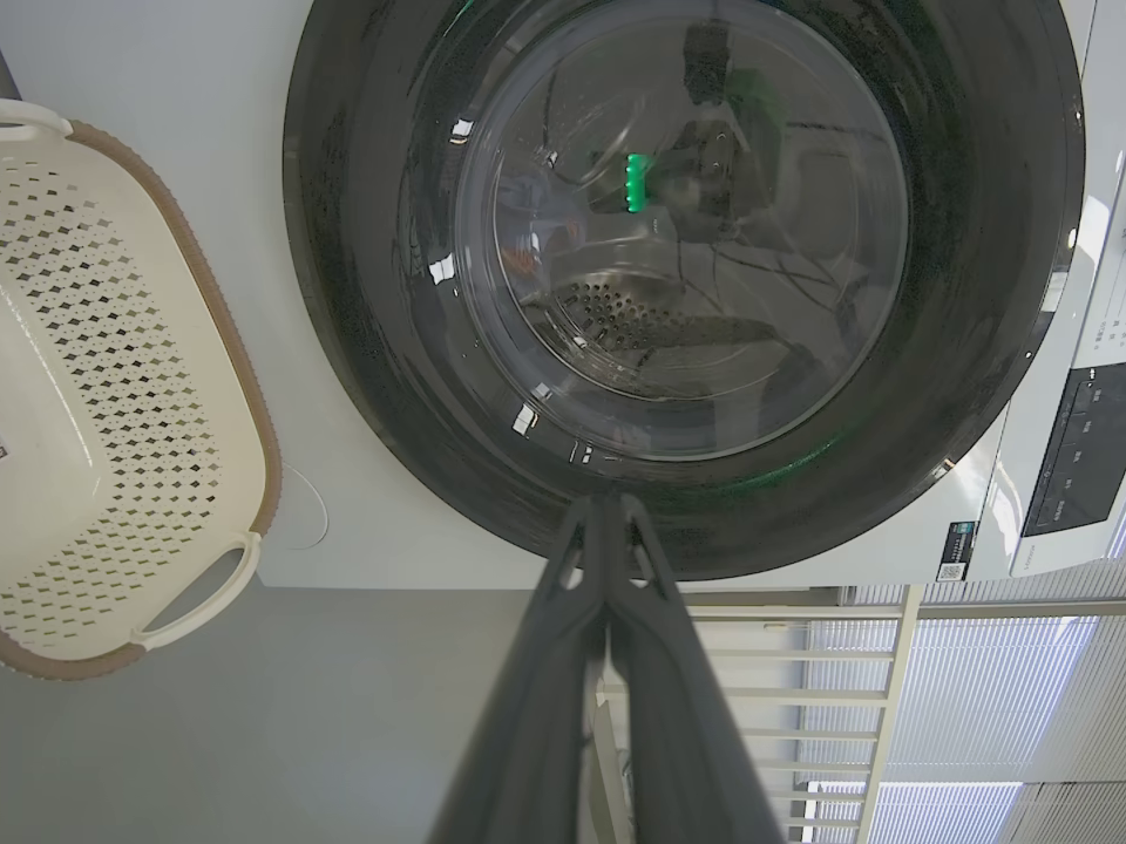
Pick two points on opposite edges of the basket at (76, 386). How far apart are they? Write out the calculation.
True size ≈ 29.2 cm
Endpoints: (76, 123), (76, 678)
Size in pixels = 678 − 123 = 555 px
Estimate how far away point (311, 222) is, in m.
0.334
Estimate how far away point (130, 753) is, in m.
0.431
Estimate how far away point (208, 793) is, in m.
0.501
